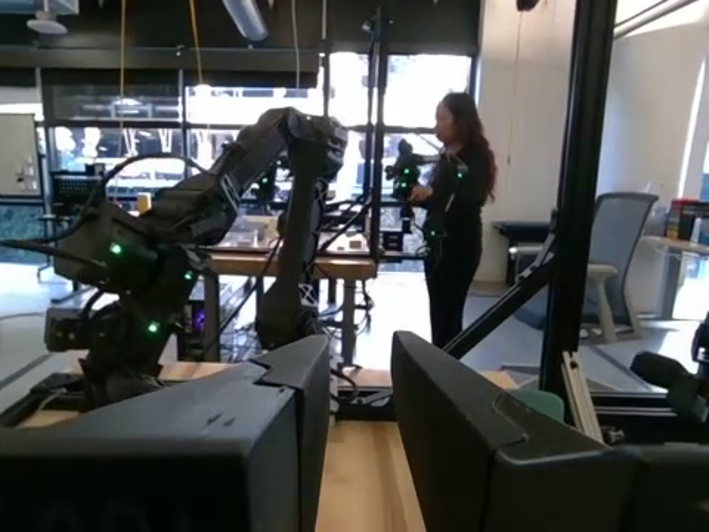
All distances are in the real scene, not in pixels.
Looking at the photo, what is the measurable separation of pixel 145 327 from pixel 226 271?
4.823 ft

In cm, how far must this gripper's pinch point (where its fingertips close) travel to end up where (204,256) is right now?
40.3

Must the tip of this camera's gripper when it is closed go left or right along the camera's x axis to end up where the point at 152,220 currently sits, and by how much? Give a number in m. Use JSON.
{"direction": "left", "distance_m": 0.194}

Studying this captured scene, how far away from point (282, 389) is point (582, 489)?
0.138ft

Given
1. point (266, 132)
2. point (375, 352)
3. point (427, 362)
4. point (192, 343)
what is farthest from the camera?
point (375, 352)

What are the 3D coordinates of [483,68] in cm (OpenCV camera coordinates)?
(115.5, -178.2, 443.1)

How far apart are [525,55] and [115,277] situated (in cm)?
477.5

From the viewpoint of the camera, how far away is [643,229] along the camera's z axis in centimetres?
237.9

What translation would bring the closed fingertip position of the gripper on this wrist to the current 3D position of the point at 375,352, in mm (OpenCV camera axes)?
(119, 497, 2771)

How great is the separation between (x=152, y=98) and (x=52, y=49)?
987 millimetres

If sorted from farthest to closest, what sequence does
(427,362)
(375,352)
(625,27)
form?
(625,27)
(375,352)
(427,362)

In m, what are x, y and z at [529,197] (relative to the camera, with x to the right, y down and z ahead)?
(1.611, -0.637, 4.589)

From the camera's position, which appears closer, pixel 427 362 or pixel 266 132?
pixel 427 362

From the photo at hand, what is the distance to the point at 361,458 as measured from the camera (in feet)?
1.906

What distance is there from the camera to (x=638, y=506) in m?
0.037

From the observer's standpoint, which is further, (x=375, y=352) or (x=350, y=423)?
(x=375, y=352)

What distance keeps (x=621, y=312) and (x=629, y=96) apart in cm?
260.4

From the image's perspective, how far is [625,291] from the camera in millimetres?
2370

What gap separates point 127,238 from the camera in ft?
1.332

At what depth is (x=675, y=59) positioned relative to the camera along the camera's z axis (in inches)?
153.75

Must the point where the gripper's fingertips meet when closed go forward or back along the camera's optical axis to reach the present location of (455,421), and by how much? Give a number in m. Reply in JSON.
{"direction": "back", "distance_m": 0.042}

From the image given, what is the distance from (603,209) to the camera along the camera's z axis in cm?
264.8

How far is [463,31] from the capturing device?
4.586 metres

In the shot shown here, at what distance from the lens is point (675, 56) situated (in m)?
3.905

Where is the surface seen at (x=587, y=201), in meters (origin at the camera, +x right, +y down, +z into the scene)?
(0.293, -0.081, 0.631)

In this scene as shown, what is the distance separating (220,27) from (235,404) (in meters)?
4.878

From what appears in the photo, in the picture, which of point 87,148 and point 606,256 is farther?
point 87,148
